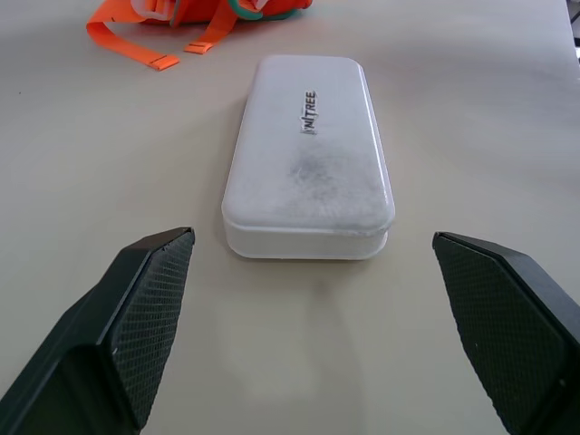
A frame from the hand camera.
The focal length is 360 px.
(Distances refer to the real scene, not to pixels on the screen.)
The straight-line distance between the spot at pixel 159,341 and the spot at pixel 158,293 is 1 centimeter.
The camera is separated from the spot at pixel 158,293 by 7 centimeters.
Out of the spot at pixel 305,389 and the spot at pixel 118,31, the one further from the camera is the spot at pixel 118,31.
